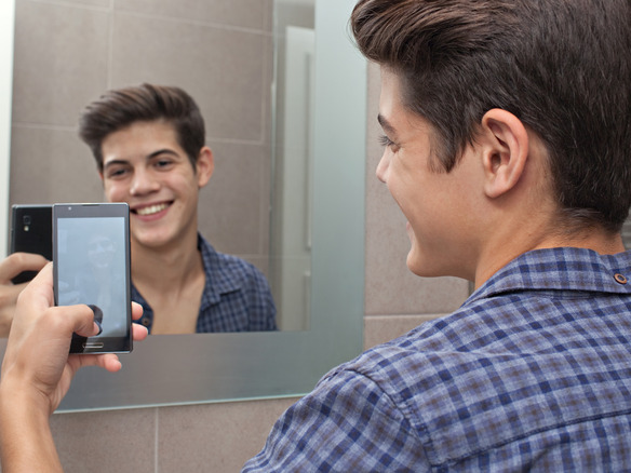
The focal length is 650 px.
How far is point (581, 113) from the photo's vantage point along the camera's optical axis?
0.48m

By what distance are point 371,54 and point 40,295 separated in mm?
411

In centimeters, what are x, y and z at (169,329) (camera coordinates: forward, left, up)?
(89, 20, -13)

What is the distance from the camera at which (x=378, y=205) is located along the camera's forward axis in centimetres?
104

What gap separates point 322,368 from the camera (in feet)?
3.24

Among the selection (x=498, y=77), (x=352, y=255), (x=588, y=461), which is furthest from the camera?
(x=352, y=255)

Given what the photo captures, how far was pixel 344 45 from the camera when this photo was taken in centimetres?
101

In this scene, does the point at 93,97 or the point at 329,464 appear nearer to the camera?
the point at 329,464

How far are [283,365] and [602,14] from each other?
65 centimetres

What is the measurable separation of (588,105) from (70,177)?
0.60 metres

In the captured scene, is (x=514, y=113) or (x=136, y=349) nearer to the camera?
(x=514, y=113)

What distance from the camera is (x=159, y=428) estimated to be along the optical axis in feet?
2.89

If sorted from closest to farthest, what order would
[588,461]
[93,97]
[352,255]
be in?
[588,461] → [93,97] → [352,255]

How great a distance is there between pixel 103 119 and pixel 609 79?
603 millimetres

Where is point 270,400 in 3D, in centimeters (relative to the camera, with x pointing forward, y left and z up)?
(95, 7, -24)

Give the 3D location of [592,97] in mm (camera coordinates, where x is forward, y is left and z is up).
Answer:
(482, -204, 102)

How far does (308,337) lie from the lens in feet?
3.22

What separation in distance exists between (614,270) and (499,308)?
4.0 inches

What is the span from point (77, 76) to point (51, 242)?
0.21 metres

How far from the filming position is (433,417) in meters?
0.39

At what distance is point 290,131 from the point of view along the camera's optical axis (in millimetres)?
964

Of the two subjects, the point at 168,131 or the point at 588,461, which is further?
the point at 168,131

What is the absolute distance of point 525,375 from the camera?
40 centimetres
